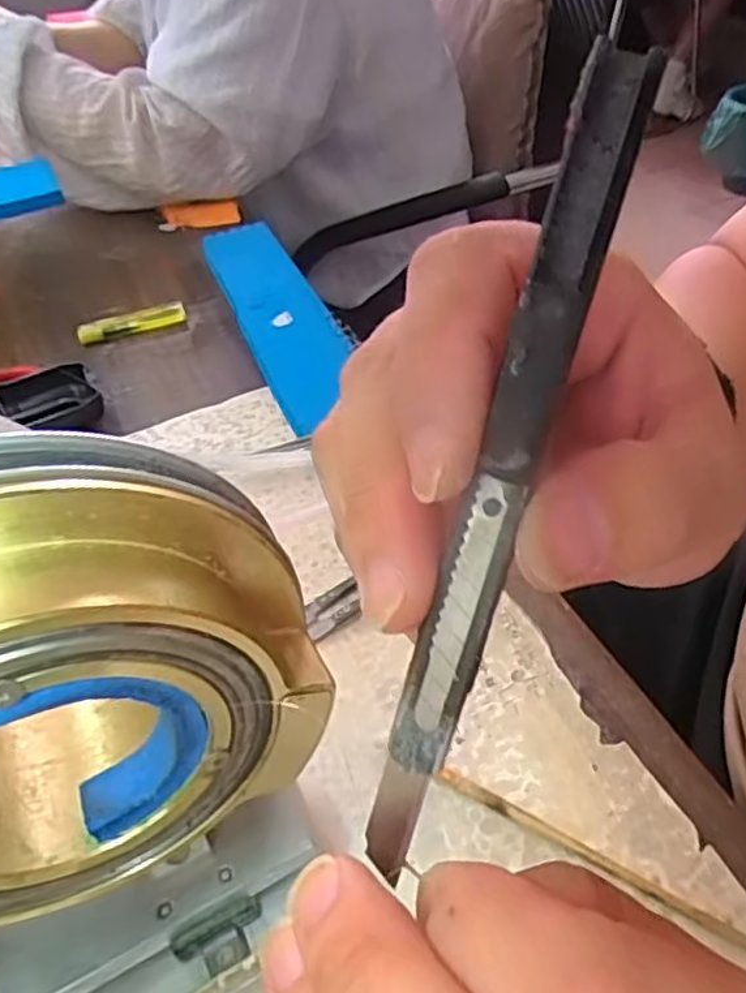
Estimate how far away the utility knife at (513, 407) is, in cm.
13.1
